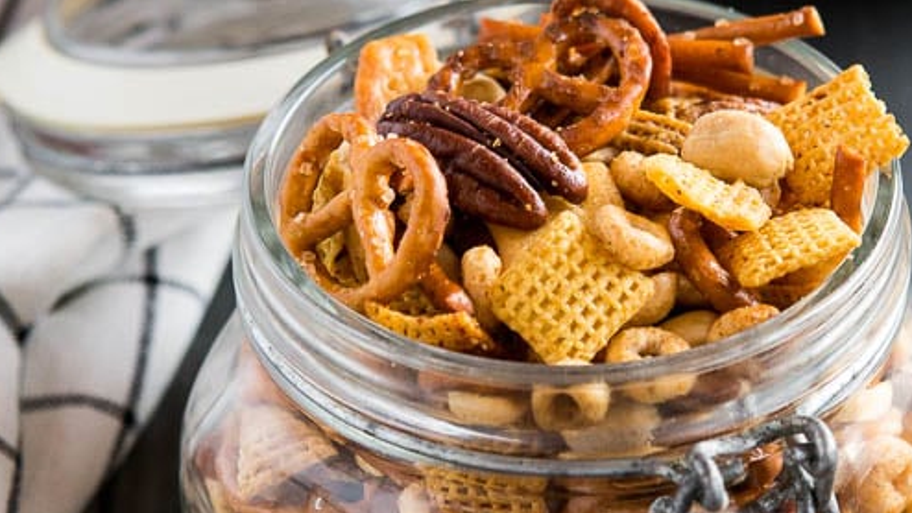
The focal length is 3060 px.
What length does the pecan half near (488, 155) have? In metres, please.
0.030
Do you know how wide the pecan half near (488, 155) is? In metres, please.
0.016
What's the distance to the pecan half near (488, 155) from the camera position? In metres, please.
0.424
